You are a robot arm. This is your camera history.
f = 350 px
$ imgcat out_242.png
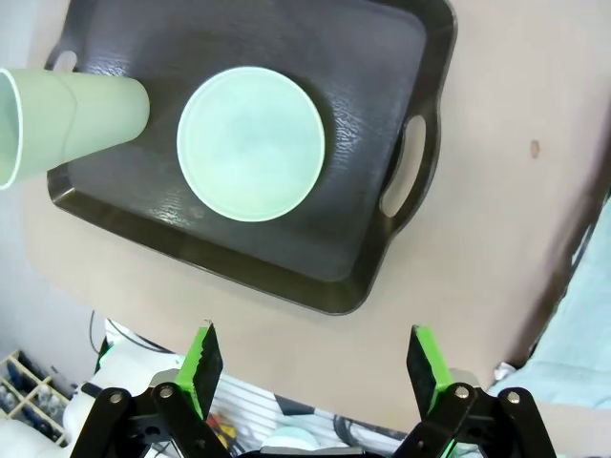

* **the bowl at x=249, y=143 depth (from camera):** 27.3 cm.
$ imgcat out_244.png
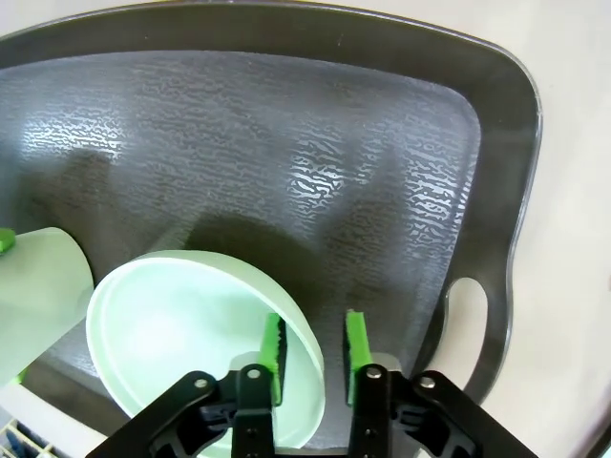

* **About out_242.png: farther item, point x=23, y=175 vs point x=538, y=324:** Point x=538, y=324.
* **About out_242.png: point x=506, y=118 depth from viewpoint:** 24.4 cm.
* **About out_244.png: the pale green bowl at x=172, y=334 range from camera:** 16.4 cm.
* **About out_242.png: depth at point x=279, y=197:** 25.8 cm.
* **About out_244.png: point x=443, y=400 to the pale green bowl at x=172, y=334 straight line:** 13.2 cm.
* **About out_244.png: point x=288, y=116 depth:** 15.1 cm.
